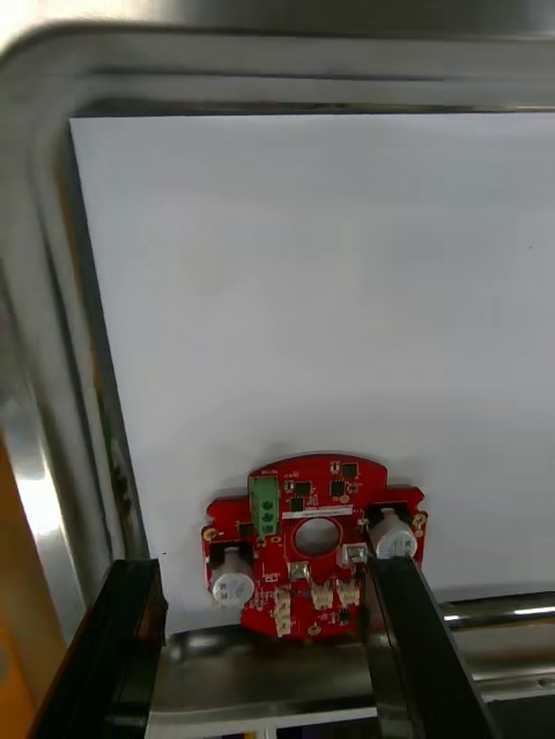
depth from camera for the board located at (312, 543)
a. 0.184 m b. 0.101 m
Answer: a
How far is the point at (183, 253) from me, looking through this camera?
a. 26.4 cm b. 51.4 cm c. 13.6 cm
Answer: c
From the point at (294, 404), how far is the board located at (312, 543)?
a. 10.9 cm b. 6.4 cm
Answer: b
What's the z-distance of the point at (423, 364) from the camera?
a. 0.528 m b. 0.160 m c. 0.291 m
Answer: b
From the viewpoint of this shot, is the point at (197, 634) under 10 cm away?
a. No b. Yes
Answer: a
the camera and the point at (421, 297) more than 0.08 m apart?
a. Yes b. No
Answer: a
